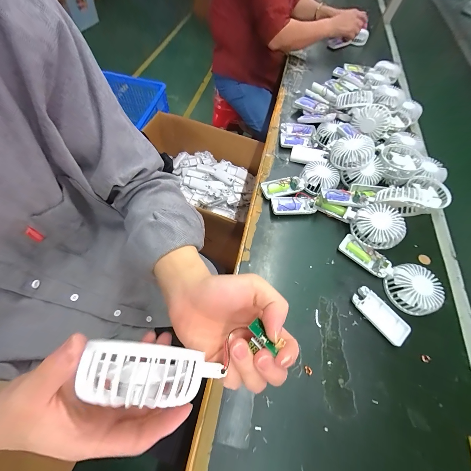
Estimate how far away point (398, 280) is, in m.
0.379
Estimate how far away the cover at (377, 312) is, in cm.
37.3
